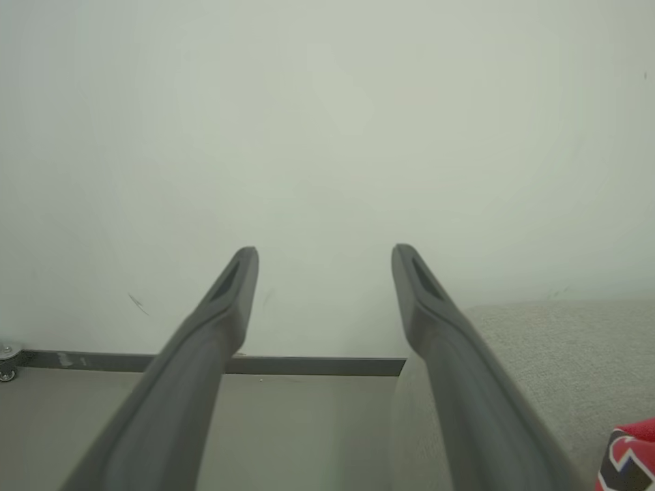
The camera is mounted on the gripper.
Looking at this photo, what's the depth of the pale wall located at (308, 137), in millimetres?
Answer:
Approx. 572 mm
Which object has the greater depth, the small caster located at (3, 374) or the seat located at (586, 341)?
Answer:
The small caster
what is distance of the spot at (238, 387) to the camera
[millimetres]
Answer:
Approx. 735 mm
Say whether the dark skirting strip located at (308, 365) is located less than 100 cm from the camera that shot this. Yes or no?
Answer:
Yes
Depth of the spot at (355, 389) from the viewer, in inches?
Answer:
Approx. 29.6 in
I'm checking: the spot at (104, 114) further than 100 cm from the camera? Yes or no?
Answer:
No
